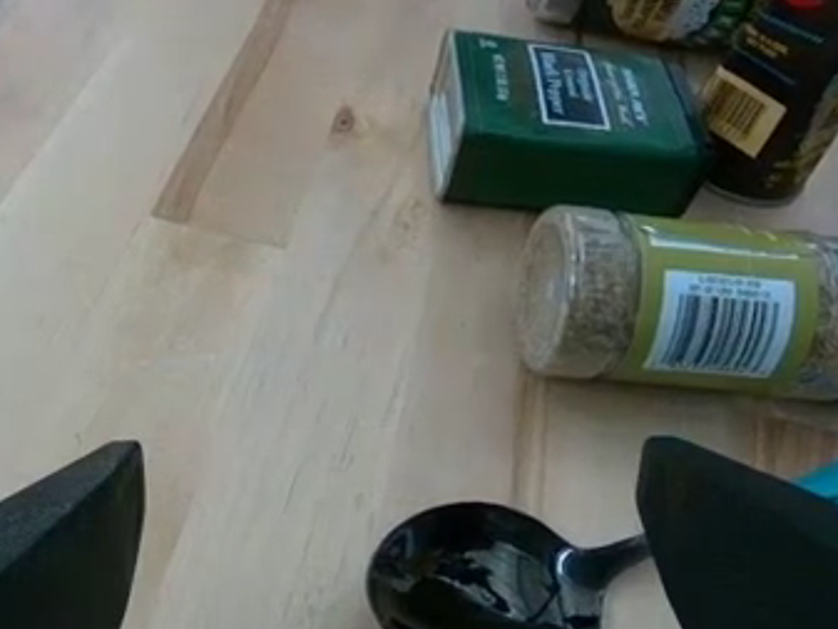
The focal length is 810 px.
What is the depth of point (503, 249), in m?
0.26
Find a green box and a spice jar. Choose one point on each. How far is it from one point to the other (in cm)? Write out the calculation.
Green box: pixel (565, 125), depth ~ 24.5 cm
Spice jar: pixel (665, 302), depth ~ 19.4 cm
Difference in the image plane ~ 5.6 cm
Depth difference = 24.5 - 19.4 = 5.1 cm
Distance = sqrt(difference in the image plane**2 + depth difference**2) = sqrt(5.6**2 + 5.1**2) = 7.6 cm
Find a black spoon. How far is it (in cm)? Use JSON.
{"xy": [488, 592], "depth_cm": 15.9}
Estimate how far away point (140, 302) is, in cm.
22.7
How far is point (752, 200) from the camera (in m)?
0.28
